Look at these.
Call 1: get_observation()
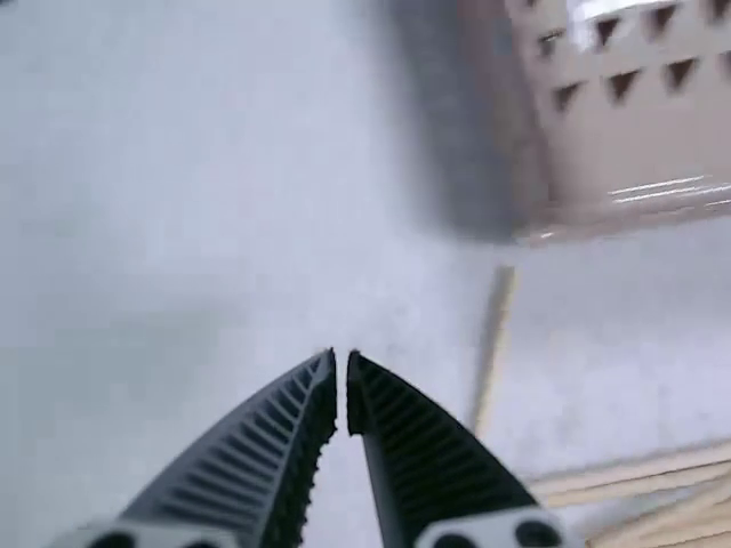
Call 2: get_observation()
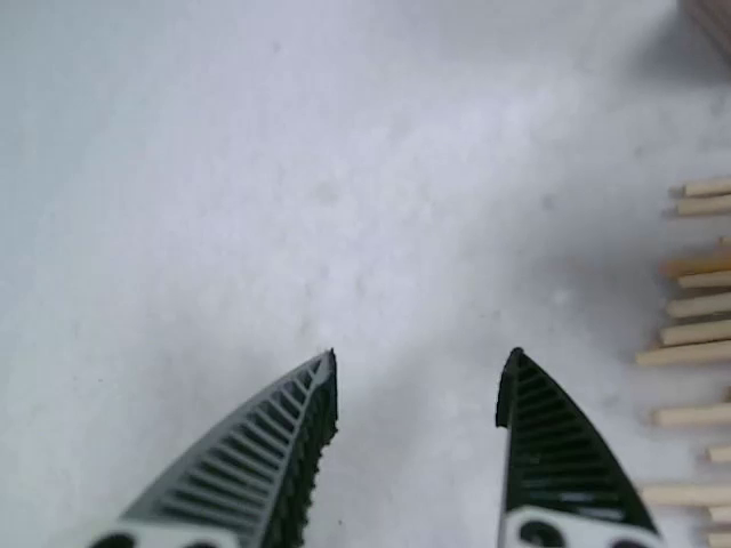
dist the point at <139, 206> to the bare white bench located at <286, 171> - 75 mm.
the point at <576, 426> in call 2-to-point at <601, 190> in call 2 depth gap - 79 mm.
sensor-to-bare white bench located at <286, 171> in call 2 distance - 222 mm.
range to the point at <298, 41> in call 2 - 246 mm.
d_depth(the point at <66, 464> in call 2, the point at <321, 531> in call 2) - 39 mm.
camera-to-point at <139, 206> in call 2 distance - 242 mm.
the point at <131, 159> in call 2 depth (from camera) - 254 mm.
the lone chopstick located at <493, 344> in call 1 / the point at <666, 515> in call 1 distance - 91 mm.
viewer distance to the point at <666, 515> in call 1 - 198 mm.
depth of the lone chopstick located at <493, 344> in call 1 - 211 mm.
